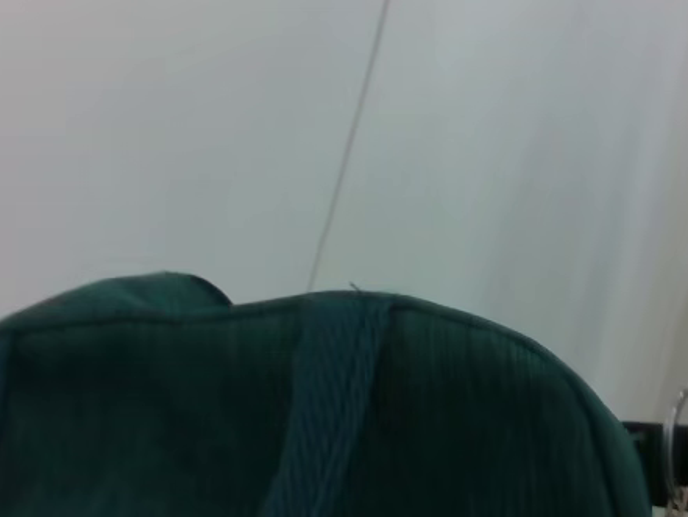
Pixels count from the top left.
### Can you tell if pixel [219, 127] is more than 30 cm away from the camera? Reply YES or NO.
YES

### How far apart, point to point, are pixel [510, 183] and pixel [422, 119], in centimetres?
18

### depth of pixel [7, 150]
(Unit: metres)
0.47

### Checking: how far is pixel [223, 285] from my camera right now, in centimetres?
61

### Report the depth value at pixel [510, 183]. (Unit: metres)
0.91

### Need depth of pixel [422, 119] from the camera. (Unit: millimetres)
765

